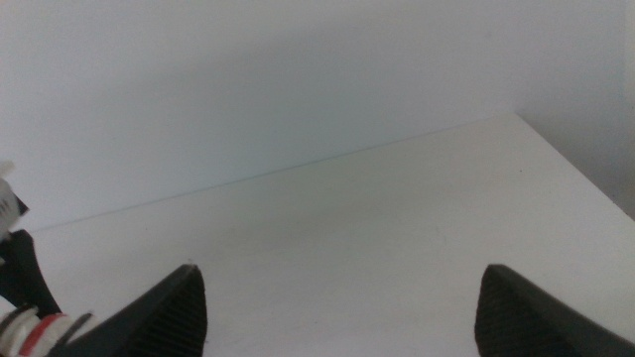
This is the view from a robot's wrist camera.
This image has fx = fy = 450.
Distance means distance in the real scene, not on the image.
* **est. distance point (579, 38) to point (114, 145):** 648 mm
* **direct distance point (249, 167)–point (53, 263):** 296 mm
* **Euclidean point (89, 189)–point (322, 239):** 419 mm
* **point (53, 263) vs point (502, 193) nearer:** Point (502, 193)
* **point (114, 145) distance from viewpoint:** 658 mm
